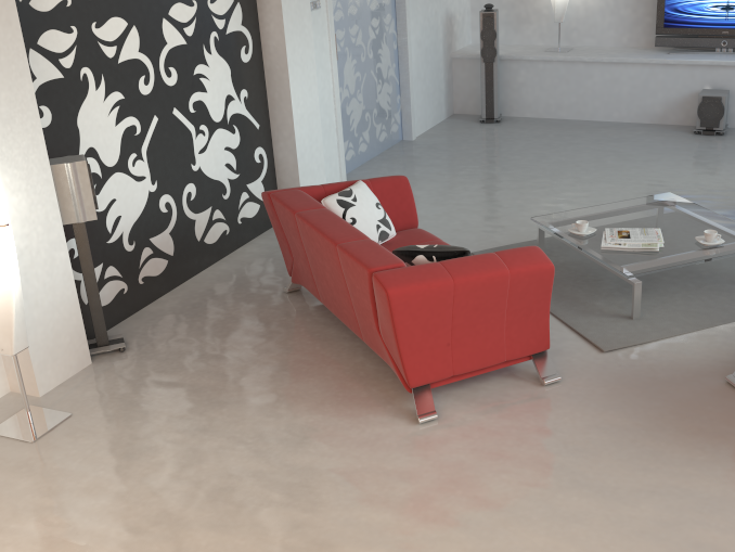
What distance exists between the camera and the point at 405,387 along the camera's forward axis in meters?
4.64

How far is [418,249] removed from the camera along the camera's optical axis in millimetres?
4753

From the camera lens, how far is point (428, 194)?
25.9ft

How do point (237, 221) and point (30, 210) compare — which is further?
point (237, 221)

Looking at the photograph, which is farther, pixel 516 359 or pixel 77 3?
pixel 77 3

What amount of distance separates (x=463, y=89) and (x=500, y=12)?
961 mm

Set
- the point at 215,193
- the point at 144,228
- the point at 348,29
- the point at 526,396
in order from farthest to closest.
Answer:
the point at 348,29
the point at 215,193
the point at 144,228
the point at 526,396

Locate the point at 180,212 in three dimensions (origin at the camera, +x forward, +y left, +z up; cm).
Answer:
(634, 121, 41)

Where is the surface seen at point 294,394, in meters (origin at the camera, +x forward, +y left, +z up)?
(4.93, 0.37, -0.61)

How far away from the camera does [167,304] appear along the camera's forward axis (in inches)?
241

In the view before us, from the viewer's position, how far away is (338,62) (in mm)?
8240

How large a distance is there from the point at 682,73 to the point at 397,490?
21.9 ft

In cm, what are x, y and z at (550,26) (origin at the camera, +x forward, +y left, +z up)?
(1032, -196, 267)

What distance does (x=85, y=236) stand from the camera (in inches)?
208

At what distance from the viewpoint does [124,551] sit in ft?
12.6

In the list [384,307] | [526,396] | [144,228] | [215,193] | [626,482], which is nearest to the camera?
[626,482]

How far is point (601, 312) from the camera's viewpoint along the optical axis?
18.2ft

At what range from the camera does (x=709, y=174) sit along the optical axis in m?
7.94

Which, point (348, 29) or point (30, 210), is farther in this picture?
point (348, 29)

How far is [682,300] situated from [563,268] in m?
0.87

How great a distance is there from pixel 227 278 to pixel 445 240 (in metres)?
1.56

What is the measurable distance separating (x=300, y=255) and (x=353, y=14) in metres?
3.56

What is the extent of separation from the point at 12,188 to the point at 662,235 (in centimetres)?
370
